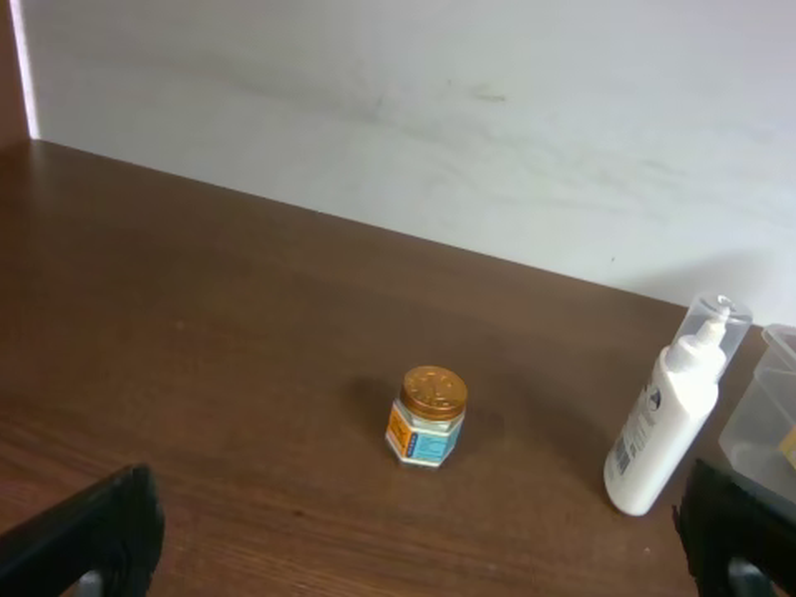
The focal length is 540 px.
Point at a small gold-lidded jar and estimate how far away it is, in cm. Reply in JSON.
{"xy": [427, 417], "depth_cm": 30.2}
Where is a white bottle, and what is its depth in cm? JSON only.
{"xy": [677, 400], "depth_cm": 28.1}
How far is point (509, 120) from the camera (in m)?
0.559
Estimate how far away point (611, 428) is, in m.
0.395
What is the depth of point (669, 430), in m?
0.290
